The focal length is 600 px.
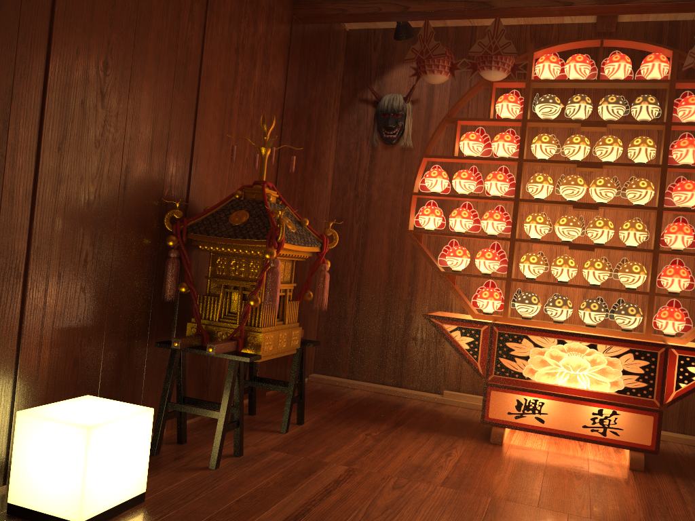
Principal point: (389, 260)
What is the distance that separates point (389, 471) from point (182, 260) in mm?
1278

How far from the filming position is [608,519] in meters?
2.26

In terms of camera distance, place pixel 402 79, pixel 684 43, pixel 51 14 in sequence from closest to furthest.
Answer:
pixel 51 14 < pixel 684 43 < pixel 402 79

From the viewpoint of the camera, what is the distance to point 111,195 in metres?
2.34

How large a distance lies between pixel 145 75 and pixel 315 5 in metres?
1.41

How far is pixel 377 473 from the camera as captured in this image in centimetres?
251

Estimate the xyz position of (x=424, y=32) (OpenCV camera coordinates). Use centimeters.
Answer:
(19, -121, 319)

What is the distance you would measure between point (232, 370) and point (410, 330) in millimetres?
1854

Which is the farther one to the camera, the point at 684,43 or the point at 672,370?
the point at 684,43

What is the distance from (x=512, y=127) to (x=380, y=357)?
70.8 inches

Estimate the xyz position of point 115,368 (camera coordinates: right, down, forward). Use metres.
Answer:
(-1.12, 0.44, 2.44)

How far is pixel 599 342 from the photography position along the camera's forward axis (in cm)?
303

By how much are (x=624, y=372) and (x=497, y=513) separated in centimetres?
116

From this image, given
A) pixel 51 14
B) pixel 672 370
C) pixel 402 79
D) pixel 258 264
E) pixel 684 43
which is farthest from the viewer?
pixel 402 79

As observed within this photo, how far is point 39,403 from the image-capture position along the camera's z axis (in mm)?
2100

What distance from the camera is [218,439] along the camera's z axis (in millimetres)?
2389

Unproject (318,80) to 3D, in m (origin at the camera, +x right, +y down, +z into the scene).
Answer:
(-0.47, -1.19, 3.96)

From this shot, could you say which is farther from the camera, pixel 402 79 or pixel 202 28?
pixel 402 79

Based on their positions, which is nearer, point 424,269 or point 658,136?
point 658,136

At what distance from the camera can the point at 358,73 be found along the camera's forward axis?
429cm

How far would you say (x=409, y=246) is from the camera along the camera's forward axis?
4138mm

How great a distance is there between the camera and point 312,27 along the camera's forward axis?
3.81 metres

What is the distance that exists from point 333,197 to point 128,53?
2095mm
